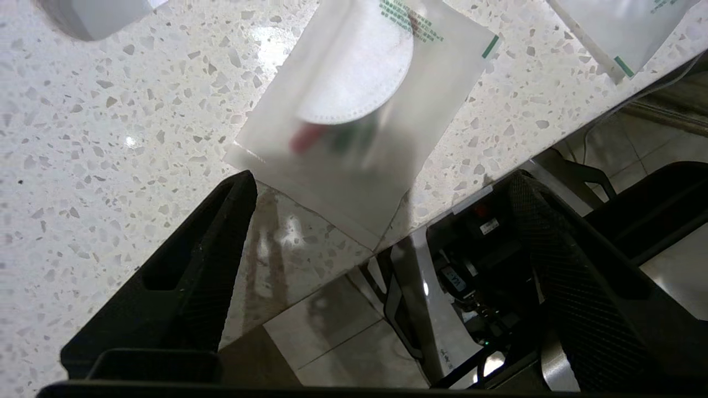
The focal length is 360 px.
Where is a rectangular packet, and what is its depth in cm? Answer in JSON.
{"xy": [369, 89], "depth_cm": 14.1}
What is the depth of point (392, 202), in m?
0.149
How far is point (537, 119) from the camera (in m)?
0.149
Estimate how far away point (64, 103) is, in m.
0.140
